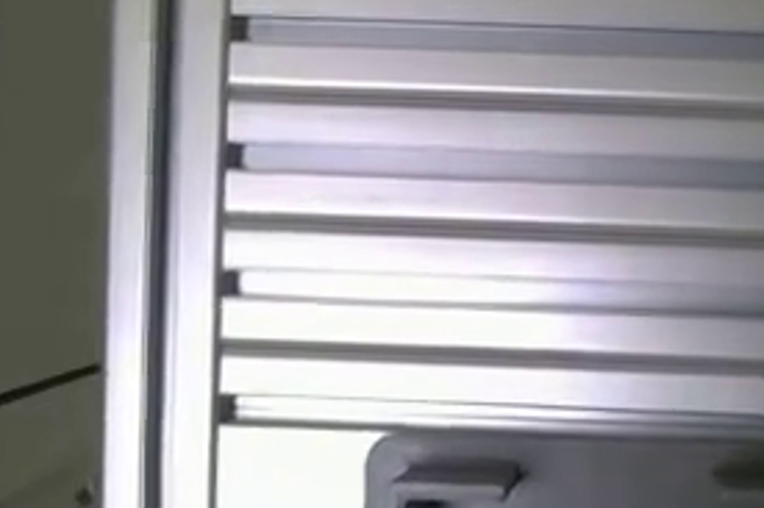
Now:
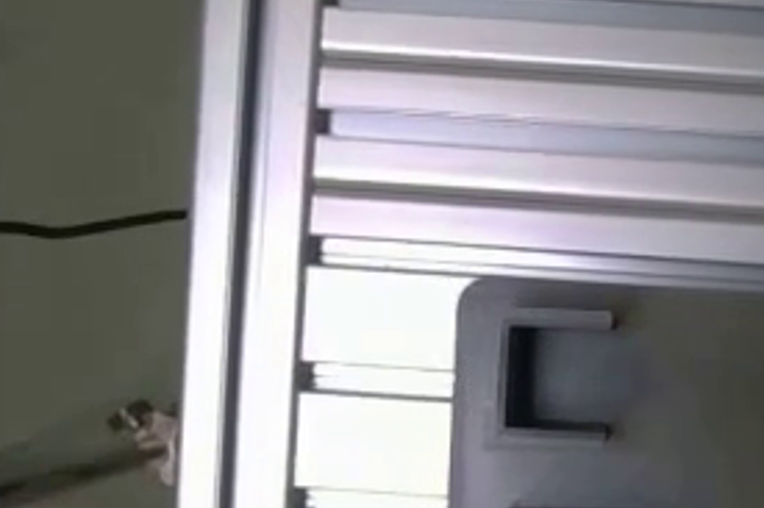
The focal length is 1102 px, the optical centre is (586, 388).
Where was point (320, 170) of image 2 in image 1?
[229, 332]
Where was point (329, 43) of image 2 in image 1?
[234, 206]
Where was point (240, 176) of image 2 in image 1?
[150, 338]
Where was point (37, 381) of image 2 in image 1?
[13, 439]
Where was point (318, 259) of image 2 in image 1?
[231, 416]
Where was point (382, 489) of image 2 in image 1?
out of view
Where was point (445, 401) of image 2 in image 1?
out of view
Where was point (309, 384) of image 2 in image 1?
out of view
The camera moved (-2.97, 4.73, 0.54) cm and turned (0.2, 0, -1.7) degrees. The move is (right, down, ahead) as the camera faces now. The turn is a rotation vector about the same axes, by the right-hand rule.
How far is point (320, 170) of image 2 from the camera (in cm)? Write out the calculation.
Same point in image 1: (229, 332)
Lens distortion: small
With the camera's turn undone = (229, 332) rotated by (-0.2, 0, 1.7) degrees = (231, 325)
Shift in y = 325 - 170 = 155 px
Pixels from centre = 325 - 388 = -63 px
Depth = (focal length * move down - pixels from centre * move ahead) / shift = (1102 * 4.73 - (-63) * 0.54) / 155 = (5212.46 - (-34.02)) / 155 = 5246.48 / 155 = 33.8 cm
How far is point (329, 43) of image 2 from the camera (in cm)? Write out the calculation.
Same point in image 1: (234, 206)
Lens distortion: small
With the camera's turn undone = (234, 206) rotated by (-0.2, 0, 1.7) degrees = (240, 200)
Shift in y = 200 - 43 = 157 px
Pixels from centre = 200 - 388 = -188 px
Depth = (focal length * move down - pixels from centre * move ahead) / shift = (1102 * 4.73 - (-188) * 0.54) / 157 = (5212.46 - (-101.52)) / 157 = 5313.98 / 157 = 33.8 cm
